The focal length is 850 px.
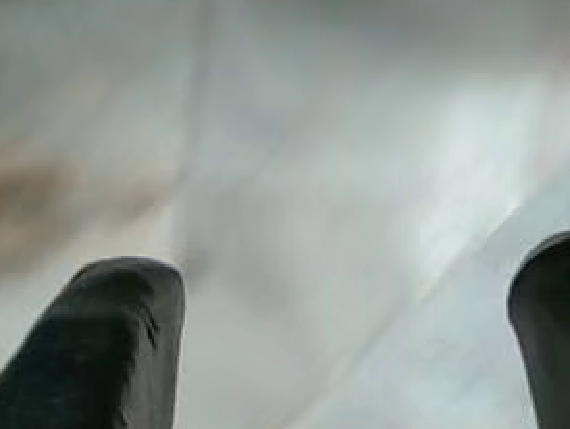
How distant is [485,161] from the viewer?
1.972ft

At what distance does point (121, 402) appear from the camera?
6.6 cm

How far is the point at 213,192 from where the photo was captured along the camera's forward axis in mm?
660

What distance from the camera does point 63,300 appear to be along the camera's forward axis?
8.1cm

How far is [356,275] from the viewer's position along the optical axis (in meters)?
0.624

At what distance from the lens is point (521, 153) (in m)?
0.598

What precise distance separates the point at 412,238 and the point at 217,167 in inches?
6.36

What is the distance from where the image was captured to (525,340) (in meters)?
0.099

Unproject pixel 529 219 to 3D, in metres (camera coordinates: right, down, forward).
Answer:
(0.173, 0.003, 0.595)

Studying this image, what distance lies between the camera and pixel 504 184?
59.9 cm

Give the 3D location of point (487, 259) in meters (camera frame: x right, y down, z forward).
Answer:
(0.145, 0.032, 0.604)

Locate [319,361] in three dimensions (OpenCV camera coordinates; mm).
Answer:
(26, 110, 634)

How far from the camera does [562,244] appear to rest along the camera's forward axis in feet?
0.315
